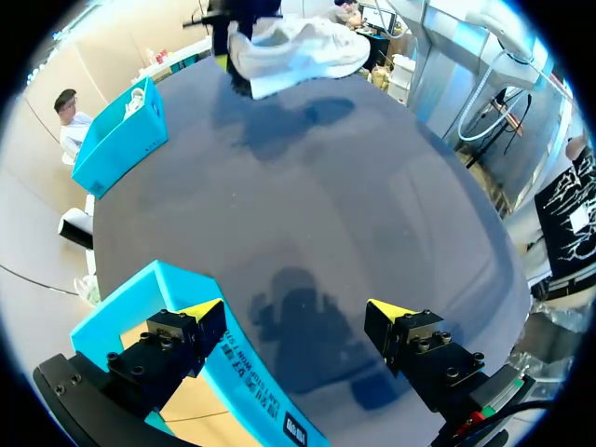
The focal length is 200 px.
Q1. What's the z-distance of the spot at pixel 221,189 from the camera, in millimeters? Roughly is fine. Write numbers in words.
A1. Three hundred fifty-two millimetres

Q2. Guess how far the spot at pixel 222,365 is from the lens. In millimeters, please. Roughly is fine. Write numbers in words.
A2. One hundred fifty-three millimetres

Q3. Please verify whether the lens is less than 820 millimetres from the spot at pixel 399,137. True or false?
A3. True

Q4. Check which of the spot at pixel 377,318 and the spot at pixel 313,345 is farther from the camera.
A4. The spot at pixel 313,345

Q5. What's the z-distance of the spot at pixel 200,276 from the camera, in millimeters? Roughly is fine. Write numbers in words.
A5. Two hundred fifty millimetres

Q6. Give the depth of the spot at pixel 178,78 relative to the camera. In millimeters, please. Roughly is fine. Write numbers in words.
A6. Five hundred ninety millimetres

Q7. Taking depth into account, what's the distance between the spot at pixel 221,189 and the spot at pixel 178,78, in millimeters? Roughly is fine. Write numbers in words.
A7. Seven hundred seventy-eight millimetres

